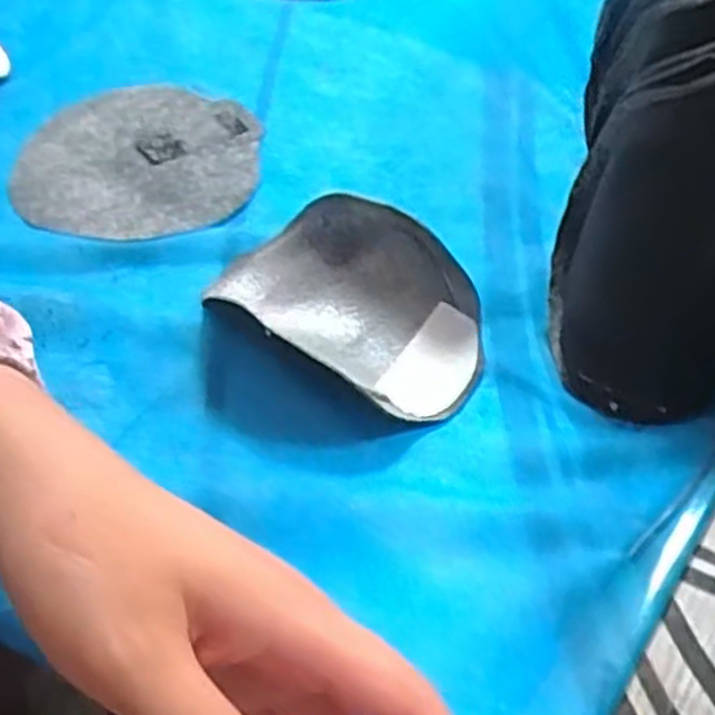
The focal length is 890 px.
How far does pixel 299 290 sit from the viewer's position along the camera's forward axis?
18.13 inches

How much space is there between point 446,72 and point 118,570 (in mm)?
491

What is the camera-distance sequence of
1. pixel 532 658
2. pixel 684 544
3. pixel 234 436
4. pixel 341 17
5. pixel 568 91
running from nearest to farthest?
pixel 532 658 → pixel 684 544 → pixel 234 436 → pixel 568 91 → pixel 341 17

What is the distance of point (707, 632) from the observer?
349 mm

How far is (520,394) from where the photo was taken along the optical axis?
1.396 ft

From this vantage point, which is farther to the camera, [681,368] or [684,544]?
[681,368]

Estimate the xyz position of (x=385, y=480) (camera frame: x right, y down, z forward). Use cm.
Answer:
(1.2, 5.4, 38.7)

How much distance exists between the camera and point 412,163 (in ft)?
1.84

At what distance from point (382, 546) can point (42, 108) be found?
40.7 centimetres

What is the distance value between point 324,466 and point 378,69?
33.2cm

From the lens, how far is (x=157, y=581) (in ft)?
0.66

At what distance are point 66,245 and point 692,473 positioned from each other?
0.34 m

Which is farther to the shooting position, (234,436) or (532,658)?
(234,436)

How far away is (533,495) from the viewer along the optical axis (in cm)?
38.1

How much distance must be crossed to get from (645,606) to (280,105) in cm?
39.9

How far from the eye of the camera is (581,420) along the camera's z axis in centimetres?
41.3

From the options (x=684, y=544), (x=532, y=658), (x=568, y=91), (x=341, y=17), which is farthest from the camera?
(x=341, y=17)

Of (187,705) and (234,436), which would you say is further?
(234,436)

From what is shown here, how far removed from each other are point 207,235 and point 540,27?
304 millimetres

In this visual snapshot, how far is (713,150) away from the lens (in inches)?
15.00

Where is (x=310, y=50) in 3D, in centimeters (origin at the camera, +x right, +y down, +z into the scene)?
(-3.4, -21.5, 63.0)

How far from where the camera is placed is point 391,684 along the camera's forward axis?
213mm

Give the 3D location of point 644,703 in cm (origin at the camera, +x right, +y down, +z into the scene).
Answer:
(10.5, 12.8, 32.9)
